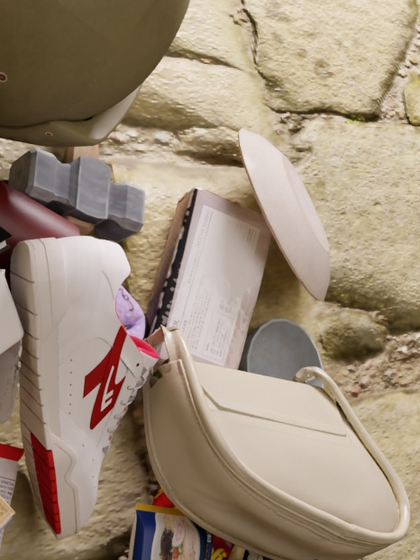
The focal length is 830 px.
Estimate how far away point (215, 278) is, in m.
0.749
